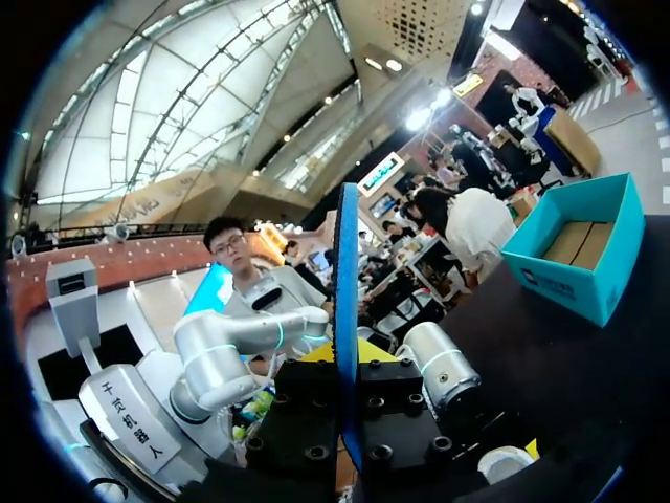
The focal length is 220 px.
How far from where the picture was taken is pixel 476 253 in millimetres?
976

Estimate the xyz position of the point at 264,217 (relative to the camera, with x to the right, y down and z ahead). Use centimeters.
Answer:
(-267.0, -126.6, 646.8)

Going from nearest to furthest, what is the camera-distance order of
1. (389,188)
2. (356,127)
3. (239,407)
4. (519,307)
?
(519,307) < (239,407) < (356,127) < (389,188)

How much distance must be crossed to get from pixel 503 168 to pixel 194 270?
585.6 centimetres

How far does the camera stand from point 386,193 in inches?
264.70

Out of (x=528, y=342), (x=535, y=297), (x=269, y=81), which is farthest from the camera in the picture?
(x=269, y=81)

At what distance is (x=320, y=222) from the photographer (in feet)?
23.478

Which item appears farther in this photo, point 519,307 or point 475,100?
point 475,100

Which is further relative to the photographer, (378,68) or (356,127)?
(356,127)

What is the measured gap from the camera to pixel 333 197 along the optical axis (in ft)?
22.828

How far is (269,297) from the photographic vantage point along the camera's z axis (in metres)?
0.867

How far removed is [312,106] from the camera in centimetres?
476.0

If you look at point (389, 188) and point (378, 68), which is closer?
point (378, 68)

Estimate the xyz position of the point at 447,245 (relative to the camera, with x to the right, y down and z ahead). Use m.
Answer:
(1.100, -0.137, 2.310)

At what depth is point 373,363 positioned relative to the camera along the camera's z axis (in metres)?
0.083

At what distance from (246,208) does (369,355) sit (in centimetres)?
642.3

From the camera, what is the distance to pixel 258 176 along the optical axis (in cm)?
539.9

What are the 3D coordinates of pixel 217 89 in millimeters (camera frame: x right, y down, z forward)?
(-2542, -3229, 2715)

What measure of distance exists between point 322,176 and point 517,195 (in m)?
5.825

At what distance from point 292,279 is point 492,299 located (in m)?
0.839

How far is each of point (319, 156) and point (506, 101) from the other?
18.522ft

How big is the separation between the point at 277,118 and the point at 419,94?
3.986m

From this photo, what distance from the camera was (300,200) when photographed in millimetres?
6883
